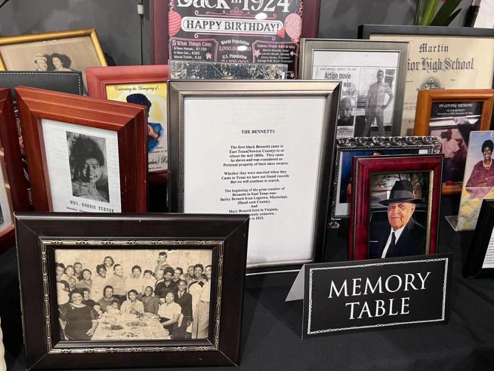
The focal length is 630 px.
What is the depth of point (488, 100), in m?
1.016
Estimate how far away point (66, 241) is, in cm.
67.4
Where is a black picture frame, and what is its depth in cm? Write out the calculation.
Position in the image: (129, 237)
Edges: (19, 285), (242, 285)
Size in the image = 242 − 19 = 223 px
True size ≈ 24.4 cm
Distance = focal length × true size / size in the image = 630 × 24.4 / 223 = 68.9 cm
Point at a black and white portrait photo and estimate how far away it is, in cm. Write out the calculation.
Position in the image: (133, 294)
Edges: (56, 294), (209, 294)
Size in the image = 209 − 56 = 153 px
True size ≈ 16.9 cm
Distance = focal length × true size / size in the image = 630 × 16.9 / 153 = 69.6 cm
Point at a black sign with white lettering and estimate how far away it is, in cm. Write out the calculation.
Position in the image: (376, 293)
Edges: (304, 302), (450, 284)
Size in the image = √((450 − 304)² + (302 − 284)²) = 147 px
True size ≈ 17.9 cm
Distance = focal length × true size / size in the image = 630 × 17.9 / 147 = 76.7 cm
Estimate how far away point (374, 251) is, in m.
0.843
